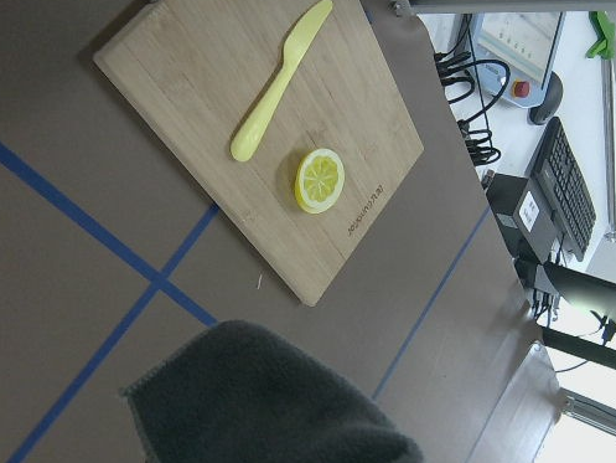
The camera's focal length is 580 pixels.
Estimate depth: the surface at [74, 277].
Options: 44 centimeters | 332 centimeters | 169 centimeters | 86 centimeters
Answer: 44 centimeters
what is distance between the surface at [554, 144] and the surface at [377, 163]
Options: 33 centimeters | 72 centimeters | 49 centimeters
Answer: 72 centimeters
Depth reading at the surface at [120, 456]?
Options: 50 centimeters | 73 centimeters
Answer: 50 centimeters
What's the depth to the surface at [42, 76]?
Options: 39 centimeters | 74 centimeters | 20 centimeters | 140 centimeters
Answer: 39 centimeters
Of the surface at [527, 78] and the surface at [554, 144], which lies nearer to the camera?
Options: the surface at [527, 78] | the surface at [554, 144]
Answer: the surface at [527, 78]
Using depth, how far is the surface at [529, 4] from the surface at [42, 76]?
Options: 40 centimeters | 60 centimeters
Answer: 40 centimeters
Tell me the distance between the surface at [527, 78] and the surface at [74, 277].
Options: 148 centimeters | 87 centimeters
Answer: 87 centimeters
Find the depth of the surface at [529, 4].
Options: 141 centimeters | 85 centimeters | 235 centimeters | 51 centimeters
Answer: 51 centimeters
